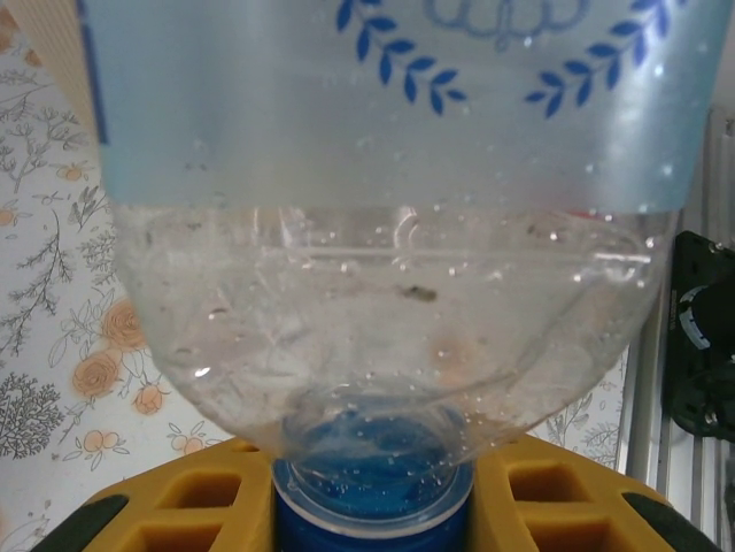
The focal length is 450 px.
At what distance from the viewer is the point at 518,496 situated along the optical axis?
72 mm

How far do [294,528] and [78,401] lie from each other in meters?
0.290

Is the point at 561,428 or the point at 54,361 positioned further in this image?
the point at 561,428

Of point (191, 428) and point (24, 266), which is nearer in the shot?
point (191, 428)

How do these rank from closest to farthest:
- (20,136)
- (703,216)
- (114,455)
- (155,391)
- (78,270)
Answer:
(114,455) → (155,391) → (78,270) → (20,136) → (703,216)

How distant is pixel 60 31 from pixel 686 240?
0.532m

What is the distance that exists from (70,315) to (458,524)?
0.331 meters

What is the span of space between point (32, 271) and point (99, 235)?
0.165ft

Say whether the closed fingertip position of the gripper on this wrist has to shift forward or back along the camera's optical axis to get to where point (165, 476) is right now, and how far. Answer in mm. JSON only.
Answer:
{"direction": "back", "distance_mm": 25}

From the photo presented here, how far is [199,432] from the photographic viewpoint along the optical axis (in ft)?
0.977

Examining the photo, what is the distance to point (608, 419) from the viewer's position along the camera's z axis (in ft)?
1.183

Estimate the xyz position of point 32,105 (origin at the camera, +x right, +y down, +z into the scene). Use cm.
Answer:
(-27.9, -14.5, 37.9)

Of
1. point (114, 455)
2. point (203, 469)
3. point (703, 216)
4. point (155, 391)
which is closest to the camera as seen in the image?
point (203, 469)

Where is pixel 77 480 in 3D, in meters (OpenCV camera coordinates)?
(-0.174, 0.124, 0.273)

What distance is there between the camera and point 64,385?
0.294m

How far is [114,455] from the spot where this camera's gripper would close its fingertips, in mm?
259

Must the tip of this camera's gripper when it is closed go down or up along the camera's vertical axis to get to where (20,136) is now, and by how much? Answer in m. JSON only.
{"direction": "up", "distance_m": 0.149}

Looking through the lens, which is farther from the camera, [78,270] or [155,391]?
[78,270]

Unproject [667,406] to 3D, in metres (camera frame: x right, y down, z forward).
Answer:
(0.257, 0.109, 0.376)

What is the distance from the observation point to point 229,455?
0.247 ft

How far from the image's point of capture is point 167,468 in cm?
7.1

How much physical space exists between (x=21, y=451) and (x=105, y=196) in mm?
190

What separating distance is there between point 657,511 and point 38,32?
32.8cm

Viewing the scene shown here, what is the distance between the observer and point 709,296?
1.297 ft

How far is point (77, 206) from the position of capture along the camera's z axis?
13.72 inches

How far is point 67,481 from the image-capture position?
272 mm

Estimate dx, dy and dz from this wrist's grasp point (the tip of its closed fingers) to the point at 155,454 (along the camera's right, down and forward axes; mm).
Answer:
(-135, 80, 194)
